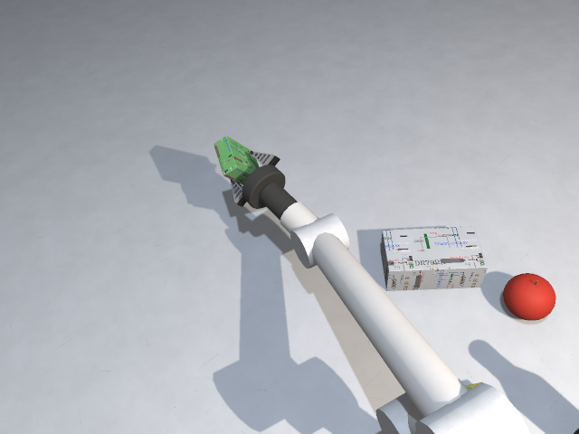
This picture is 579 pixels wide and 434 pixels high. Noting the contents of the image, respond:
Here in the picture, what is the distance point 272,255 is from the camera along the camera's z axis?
917 mm

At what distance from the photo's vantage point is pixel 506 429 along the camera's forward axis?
39.5 cm

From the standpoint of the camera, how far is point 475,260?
2.608 ft

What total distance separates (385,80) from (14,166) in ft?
3.26

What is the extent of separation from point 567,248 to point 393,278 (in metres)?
0.35

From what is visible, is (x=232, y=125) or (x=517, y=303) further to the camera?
(x=232, y=125)

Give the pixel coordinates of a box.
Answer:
(432,259)

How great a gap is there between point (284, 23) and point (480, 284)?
44.39 inches

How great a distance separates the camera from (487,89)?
1222mm

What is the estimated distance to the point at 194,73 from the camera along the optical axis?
140.0 cm

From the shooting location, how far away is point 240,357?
0.78 metres

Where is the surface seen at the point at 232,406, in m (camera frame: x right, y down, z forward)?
(-0.089, 0.293, 0.726)

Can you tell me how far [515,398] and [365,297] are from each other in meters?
0.32

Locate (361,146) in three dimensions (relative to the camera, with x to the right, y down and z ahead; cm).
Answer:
(17.0, -16.6, 111.2)

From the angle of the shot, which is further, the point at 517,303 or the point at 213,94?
the point at 213,94

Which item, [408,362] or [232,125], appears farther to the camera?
[232,125]

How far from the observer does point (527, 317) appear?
749 millimetres

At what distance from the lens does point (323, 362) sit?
0.76 m
